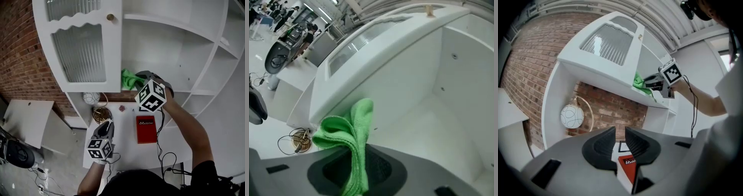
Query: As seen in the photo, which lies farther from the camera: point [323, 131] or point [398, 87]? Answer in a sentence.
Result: Of point [323, 131] and point [398, 87], the more distant from the viewpoint is point [398, 87].
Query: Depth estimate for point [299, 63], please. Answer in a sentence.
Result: Looking through the camera, point [299, 63] is about 97.4 centimetres away.
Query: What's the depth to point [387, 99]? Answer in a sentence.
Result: The z-distance from the camera to point [387, 99] is 16.3 centimetres.
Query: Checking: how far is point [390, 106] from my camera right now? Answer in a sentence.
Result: The scene depth at point [390, 106] is 19.2 centimetres.
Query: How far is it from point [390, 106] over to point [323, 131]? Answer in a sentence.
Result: Going straight from point [390, 106] to point [323, 131] covers 15.9 centimetres.
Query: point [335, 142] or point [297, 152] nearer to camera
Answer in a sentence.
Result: Between point [335, 142] and point [297, 152], the lens is nearest to point [335, 142].
